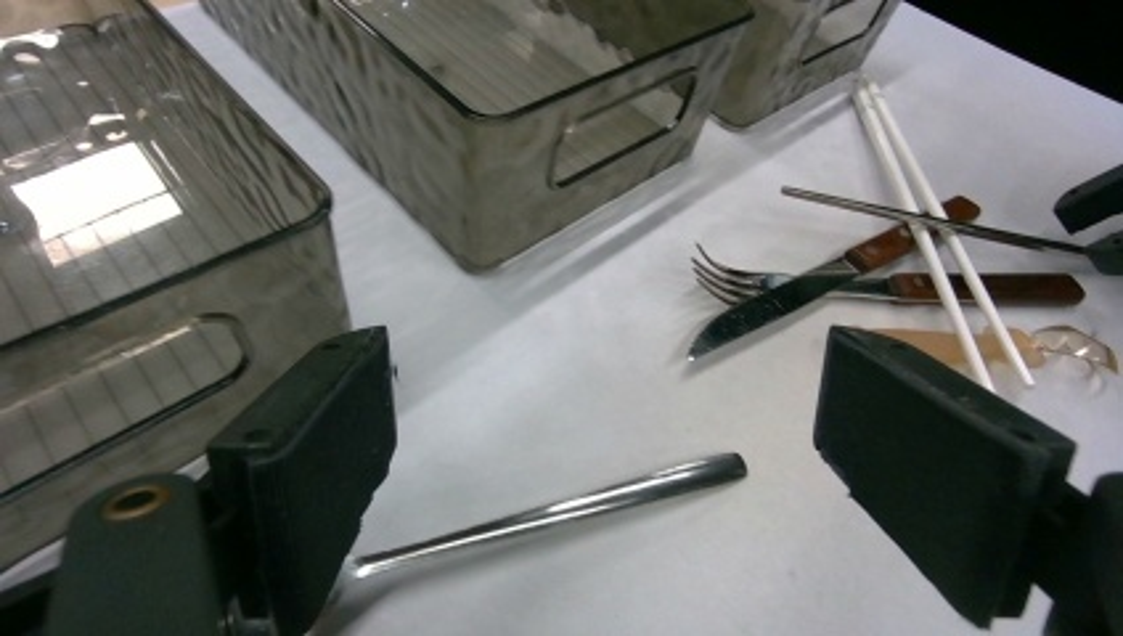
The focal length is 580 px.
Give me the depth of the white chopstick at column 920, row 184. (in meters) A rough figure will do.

0.30 meters

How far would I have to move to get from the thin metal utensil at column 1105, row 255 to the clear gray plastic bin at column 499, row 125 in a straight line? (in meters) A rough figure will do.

0.29 meters

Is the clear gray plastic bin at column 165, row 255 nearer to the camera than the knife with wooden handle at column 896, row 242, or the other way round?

The clear gray plastic bin

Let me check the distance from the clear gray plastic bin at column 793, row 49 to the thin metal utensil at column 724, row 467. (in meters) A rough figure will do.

0.22 meters

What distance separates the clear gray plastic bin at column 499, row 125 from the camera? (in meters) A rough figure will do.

0.18 meters

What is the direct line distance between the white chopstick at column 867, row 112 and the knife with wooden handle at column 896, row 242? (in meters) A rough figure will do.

0.12 meters

